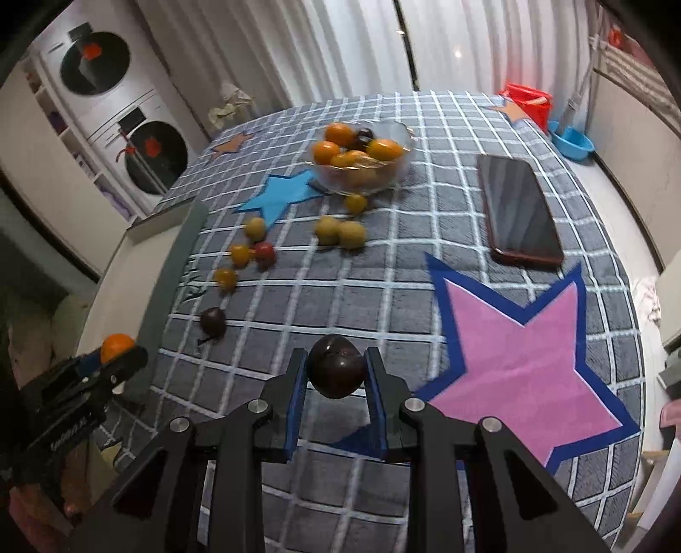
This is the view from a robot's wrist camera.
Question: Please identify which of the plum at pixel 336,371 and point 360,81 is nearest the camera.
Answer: the plum at pixel 336,371

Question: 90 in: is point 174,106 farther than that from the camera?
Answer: nope

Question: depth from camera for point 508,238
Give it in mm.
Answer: 187 mm

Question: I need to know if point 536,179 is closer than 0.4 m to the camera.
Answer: yep

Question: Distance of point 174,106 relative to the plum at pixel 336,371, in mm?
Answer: 2209 mm

